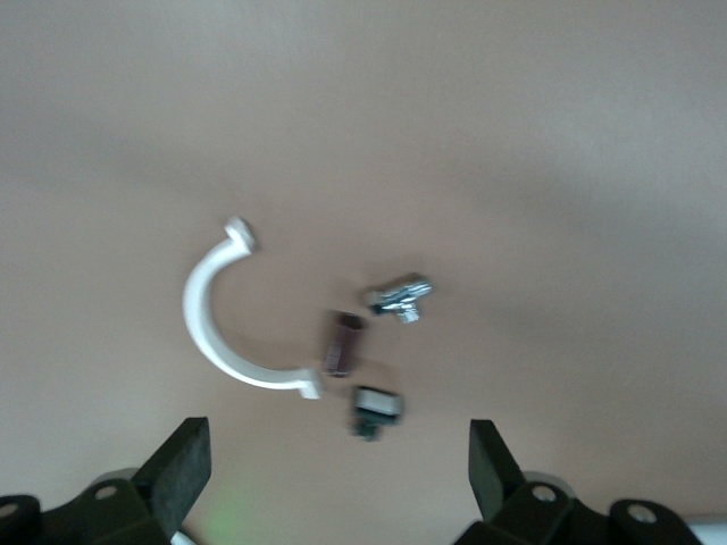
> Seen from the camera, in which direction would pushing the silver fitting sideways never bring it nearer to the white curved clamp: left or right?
right
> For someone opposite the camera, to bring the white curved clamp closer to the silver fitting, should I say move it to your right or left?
left
